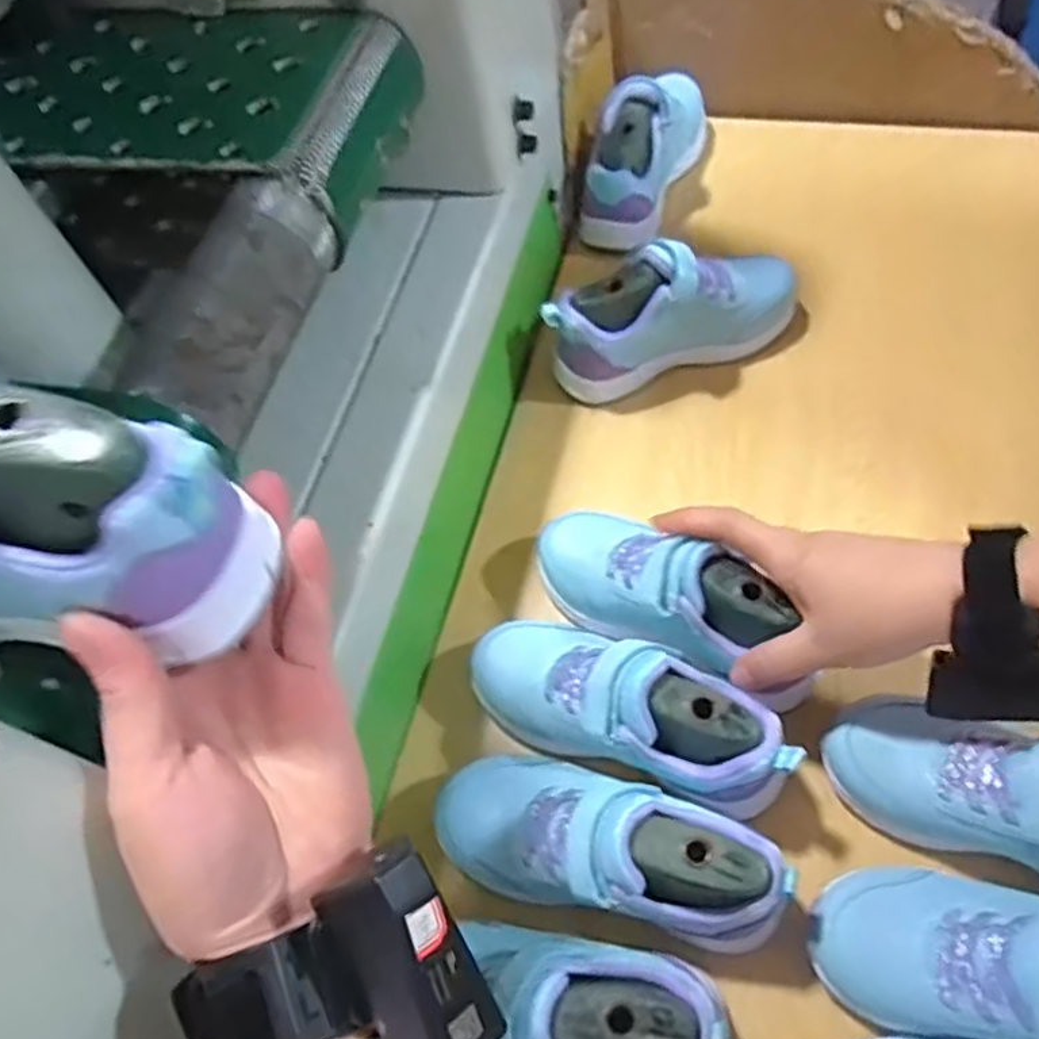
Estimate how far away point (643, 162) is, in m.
0.654
